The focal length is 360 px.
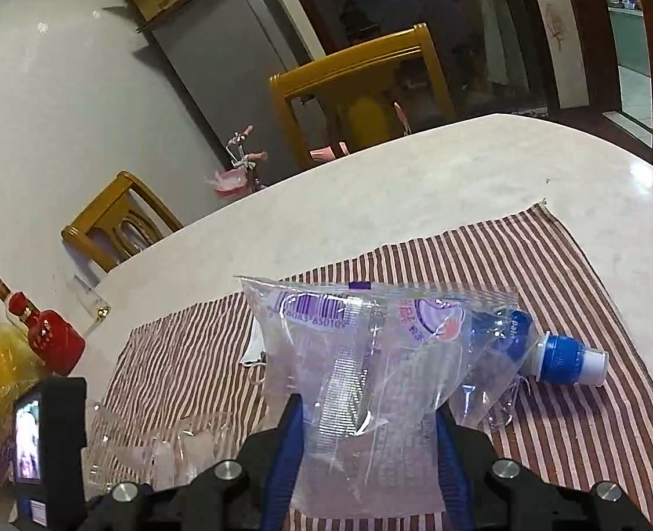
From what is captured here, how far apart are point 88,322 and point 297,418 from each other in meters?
0.82

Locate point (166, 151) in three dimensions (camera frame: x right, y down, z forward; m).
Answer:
(-0.762, -0.551, 1.504)

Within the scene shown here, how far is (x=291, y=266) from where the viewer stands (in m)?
0.43

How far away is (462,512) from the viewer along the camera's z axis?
0.06 m

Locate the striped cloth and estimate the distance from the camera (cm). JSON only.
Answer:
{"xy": [618, 404], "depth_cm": 15.3}

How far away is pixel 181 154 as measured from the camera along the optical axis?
5.312 feet

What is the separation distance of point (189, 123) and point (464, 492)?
2028 mm

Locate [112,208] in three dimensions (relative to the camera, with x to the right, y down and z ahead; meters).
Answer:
(-0.750, -0.219, 1.075)

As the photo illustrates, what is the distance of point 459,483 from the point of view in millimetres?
66

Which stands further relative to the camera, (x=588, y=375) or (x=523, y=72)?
(x=523, y=72)

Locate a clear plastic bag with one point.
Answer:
[369, 369]

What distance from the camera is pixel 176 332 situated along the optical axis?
1.474 ft

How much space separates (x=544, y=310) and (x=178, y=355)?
1.287 feet

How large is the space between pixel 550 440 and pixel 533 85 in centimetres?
286.2

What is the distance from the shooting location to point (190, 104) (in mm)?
1780

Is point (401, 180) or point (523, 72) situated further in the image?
point (523, 72)

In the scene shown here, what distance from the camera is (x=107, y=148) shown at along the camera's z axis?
1.16 metres

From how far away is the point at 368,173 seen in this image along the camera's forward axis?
547 millimetres

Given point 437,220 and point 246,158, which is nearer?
point 437,220
